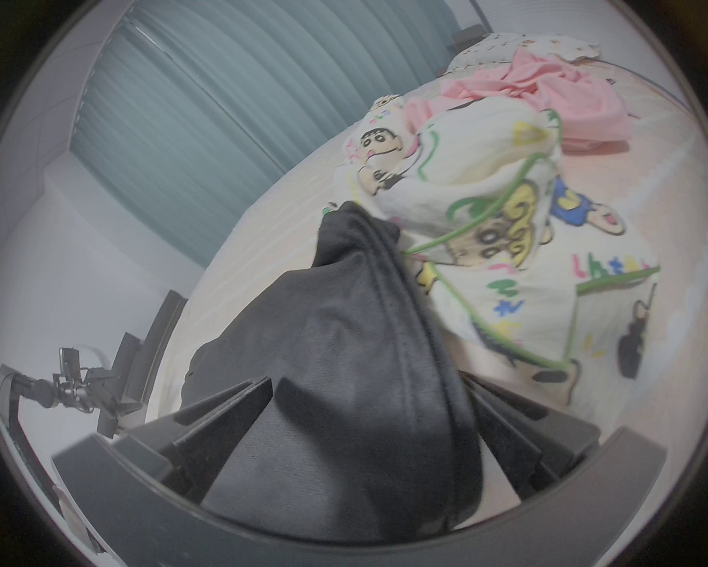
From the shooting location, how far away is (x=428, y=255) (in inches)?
3.36

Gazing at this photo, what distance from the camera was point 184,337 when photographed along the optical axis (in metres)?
0.433

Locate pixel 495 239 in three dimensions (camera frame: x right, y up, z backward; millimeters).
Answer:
(54, 17, -62)

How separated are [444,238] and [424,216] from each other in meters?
0.012

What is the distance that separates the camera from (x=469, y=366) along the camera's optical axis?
0.078 m

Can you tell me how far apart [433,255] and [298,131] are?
1.546 metres

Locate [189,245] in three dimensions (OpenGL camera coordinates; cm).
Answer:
(-184.8, 43.8, -172.5)

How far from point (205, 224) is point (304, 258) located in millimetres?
2044

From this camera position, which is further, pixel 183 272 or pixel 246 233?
pixel 183 272

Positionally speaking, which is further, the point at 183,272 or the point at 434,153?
the point at 183,272

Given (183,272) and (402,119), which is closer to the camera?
(402,119)

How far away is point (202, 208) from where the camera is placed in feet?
4.747

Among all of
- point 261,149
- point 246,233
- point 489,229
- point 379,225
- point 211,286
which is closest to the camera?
point 489,229

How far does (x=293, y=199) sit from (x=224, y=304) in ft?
0.989

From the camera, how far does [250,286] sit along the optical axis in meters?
0.285

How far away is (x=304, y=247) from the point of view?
0.799ft

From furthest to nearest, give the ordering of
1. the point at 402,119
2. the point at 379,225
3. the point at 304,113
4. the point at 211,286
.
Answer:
the point at 304,113 → the point at 211,286 → the point at 402,119 → the point at 379,225

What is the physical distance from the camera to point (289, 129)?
3.578 feet

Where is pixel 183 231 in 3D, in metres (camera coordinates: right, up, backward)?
(-1.822, 0.564, -1.580)

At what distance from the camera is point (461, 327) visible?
0.071 m

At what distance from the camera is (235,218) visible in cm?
158.7

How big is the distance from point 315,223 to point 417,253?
0.209m

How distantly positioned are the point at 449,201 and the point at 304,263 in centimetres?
18.3
